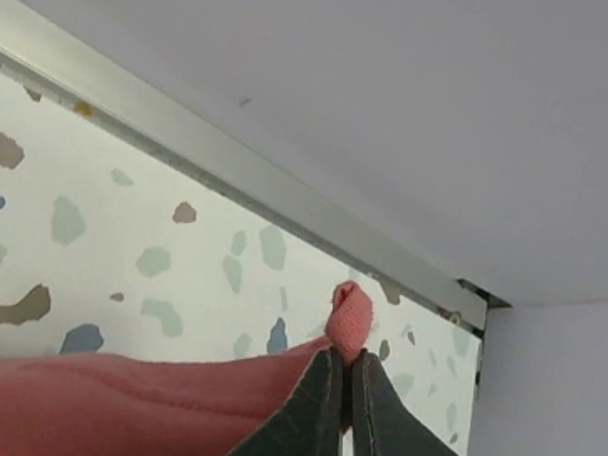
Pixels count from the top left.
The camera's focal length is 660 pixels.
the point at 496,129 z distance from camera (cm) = 25.8
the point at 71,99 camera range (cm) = 23.5
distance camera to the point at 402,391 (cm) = 34.4
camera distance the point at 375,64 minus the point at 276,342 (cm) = -5.0
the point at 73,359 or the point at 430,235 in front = point at 73,359
